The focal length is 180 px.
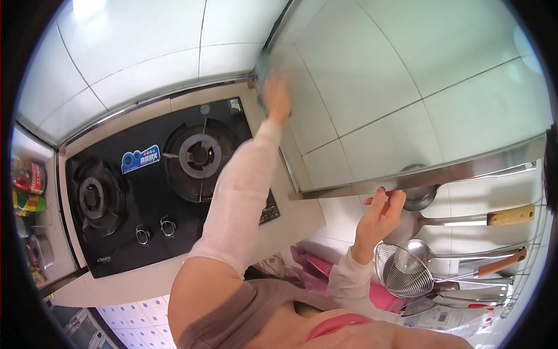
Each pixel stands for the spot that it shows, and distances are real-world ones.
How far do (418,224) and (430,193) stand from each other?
0.074m

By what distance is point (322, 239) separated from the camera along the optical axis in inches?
25.78

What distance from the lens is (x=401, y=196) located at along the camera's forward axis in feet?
0.823

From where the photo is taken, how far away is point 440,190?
0.245 meters

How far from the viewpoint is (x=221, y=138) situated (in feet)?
1.639

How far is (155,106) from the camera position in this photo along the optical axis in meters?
0.460

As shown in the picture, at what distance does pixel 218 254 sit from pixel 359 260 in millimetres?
250

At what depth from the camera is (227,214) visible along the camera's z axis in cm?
27.9

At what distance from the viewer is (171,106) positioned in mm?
467

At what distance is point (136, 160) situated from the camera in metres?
0.395

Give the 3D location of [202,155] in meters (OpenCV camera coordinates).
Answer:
(-0.229, -0.049, 0.457)

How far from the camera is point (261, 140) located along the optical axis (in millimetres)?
390

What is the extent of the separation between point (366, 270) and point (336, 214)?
13.76 inches

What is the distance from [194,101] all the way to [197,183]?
0.270 m

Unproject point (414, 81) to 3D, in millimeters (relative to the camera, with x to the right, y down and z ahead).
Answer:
(233, -167, 230)

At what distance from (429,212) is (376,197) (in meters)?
0.146

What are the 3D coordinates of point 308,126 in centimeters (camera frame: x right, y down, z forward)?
(6.3, -12.9, 48.1)
